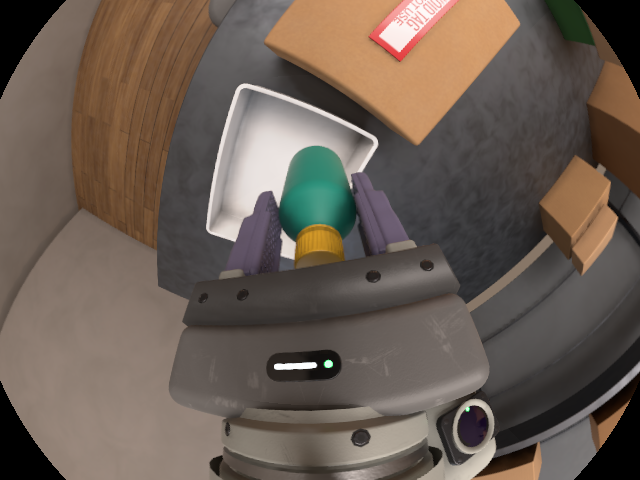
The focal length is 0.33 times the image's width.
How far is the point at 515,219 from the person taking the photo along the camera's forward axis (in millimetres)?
579

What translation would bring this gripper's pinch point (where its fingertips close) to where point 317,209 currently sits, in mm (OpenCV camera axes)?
(2, 13, -27)

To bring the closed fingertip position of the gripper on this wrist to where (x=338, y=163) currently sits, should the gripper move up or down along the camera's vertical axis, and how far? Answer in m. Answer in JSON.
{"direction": "up", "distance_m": 0.034}

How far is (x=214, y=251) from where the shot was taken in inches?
24.80

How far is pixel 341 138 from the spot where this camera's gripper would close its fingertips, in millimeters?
330

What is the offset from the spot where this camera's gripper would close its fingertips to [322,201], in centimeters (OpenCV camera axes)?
(0.5, 0.7, -2.5)

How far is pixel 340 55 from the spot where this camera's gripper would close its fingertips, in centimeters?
23.8

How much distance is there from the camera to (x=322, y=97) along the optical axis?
1.178 feet

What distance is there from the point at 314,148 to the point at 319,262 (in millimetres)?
120

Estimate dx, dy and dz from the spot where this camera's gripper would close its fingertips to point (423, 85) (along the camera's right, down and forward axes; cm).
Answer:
(16.4, -20.9, 8.6)

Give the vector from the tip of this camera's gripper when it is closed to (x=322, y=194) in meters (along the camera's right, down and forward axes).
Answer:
(0.005, 0.003, -0.025)

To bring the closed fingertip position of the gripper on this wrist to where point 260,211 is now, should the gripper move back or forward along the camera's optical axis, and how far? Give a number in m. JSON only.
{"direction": "back", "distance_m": 0.026}

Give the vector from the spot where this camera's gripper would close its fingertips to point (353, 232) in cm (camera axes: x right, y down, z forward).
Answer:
(10.0, 0.9, 44.9)

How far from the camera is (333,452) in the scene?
0.081ft

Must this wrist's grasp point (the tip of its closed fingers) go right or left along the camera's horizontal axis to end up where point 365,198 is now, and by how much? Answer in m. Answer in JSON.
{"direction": "right", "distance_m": 0.029}

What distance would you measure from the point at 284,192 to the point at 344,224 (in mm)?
47

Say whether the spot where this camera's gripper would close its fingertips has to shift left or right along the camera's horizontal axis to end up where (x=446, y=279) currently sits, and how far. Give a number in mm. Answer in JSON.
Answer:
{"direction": "right", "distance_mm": 42}

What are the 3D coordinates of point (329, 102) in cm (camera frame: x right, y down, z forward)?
(1.9, -28.1, 36.7)

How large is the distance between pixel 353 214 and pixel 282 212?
4.7 cm

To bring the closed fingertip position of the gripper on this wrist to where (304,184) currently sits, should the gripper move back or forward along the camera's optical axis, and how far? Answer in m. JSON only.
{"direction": "back", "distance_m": 0.022}
